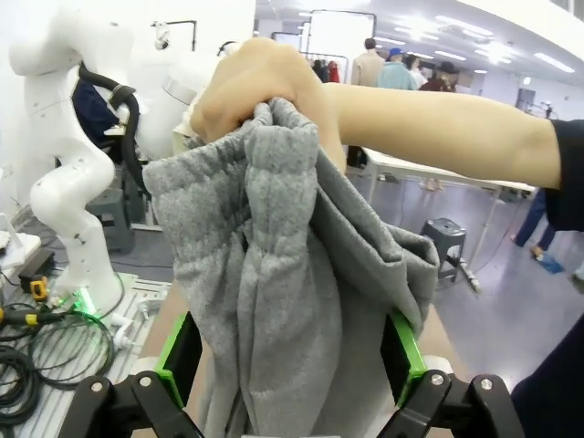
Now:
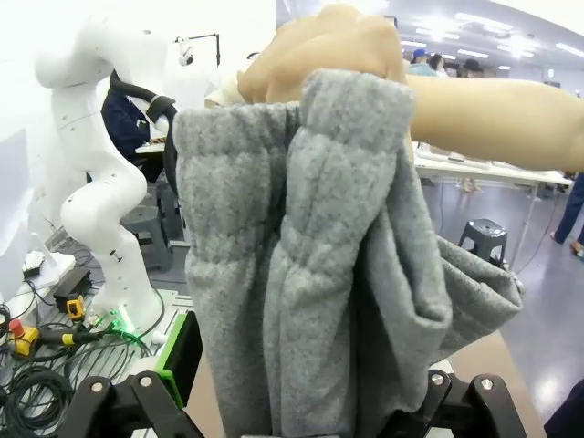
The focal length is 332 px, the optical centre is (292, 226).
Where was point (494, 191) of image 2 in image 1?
[457, 191]
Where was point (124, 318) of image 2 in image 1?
[86, 300]
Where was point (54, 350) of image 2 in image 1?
[18, 330]
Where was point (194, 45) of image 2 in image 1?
[171, 30]
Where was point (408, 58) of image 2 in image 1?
[384, 56]
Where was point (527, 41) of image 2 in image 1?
[506, 48]
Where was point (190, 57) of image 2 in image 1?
[165, 41]
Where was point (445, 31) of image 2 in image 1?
[425, 32]
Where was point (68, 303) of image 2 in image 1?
[33, 284]
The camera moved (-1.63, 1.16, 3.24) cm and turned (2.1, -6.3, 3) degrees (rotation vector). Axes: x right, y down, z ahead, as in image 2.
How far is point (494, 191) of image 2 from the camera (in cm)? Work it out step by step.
Match in image 1: (457, 191)
Lens distortion: too large to triangulate
Depth ≈ 375.7 cm
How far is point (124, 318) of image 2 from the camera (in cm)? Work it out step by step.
Match in image 1: (86, 300)
Lens distortion: too large to triangulate
Depth ≈ 73.0 cm
